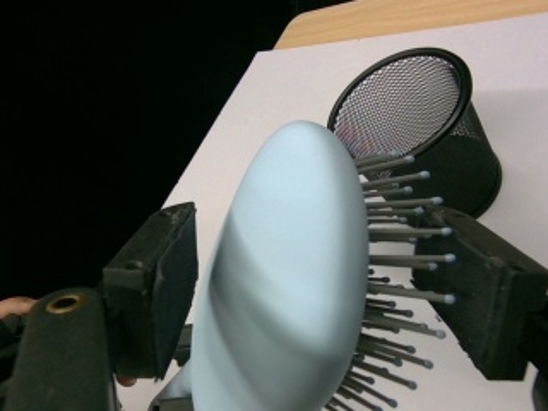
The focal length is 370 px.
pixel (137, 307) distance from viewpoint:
2.7 inches.
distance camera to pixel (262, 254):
3.5 inches.
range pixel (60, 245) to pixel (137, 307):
48.0 inches.
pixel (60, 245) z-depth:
43.9 inches.
